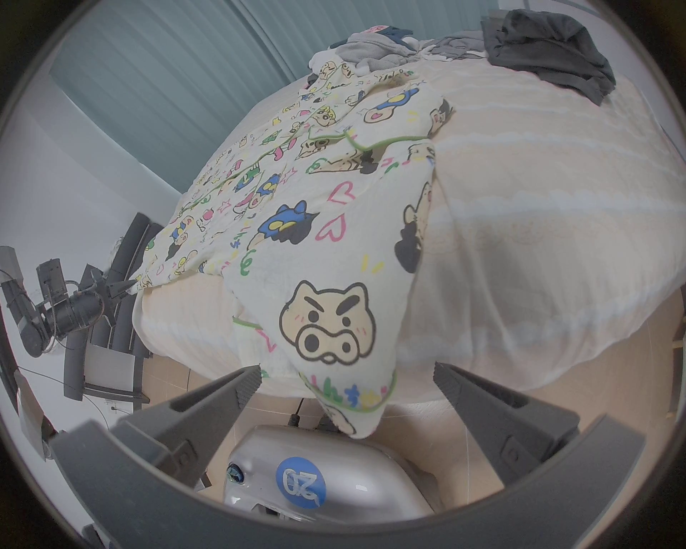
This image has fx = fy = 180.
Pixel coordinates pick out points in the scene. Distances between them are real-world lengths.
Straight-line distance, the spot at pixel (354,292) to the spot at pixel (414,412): 46.2 centimetres.
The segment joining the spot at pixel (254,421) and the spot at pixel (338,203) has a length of 78.1 centimetres.
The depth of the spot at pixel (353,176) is 13.1 centimetres.
